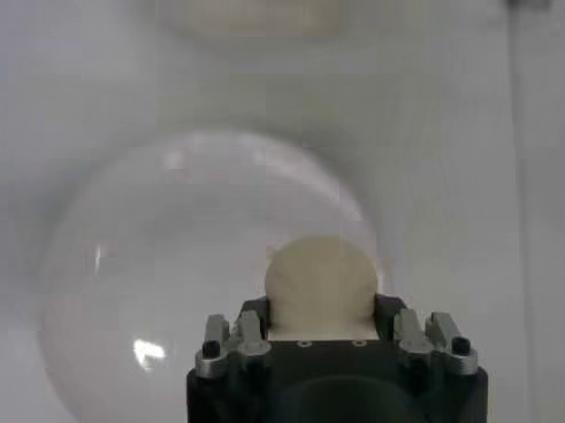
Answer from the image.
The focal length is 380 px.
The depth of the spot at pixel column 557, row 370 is 16.9 in.
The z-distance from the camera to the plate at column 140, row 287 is 14.1 in.
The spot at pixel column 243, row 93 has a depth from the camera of 15.3 in.
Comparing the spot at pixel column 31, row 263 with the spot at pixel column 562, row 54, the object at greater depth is the spot at pixel column 562, row 54.
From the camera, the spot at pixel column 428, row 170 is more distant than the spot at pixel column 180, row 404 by 2.2 in.
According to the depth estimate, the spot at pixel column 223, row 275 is 14.6 in from the camera.
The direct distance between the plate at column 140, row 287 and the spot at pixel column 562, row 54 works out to 21.7 in.
